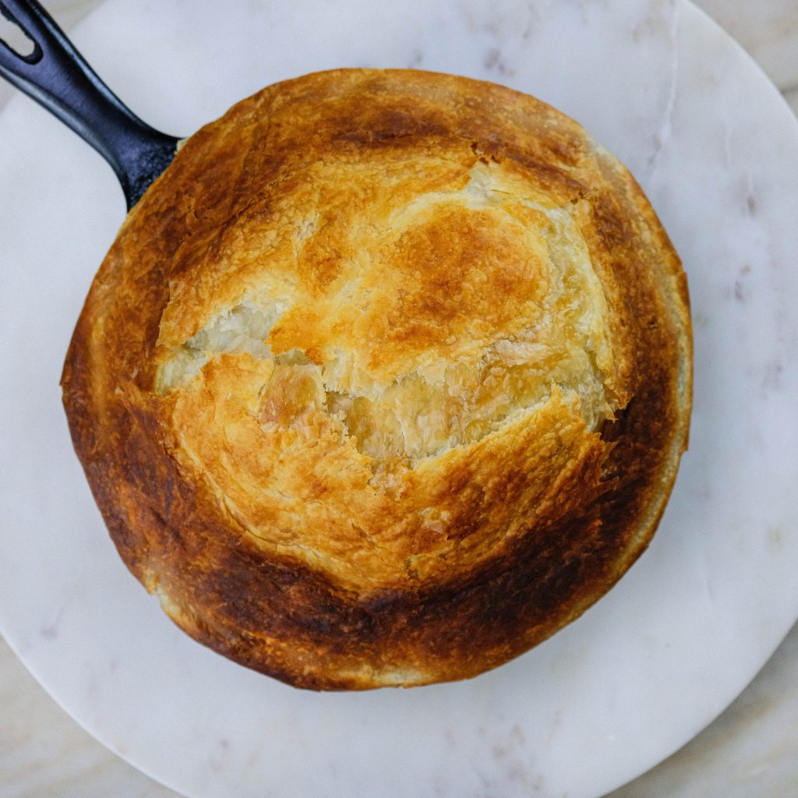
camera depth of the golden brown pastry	43.8cm
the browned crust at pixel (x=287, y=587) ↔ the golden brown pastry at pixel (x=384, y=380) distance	8.4cm
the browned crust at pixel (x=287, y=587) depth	46.9cm
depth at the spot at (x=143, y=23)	54.9cm
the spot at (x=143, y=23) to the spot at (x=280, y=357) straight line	18.1cm
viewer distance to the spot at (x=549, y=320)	44.6cm
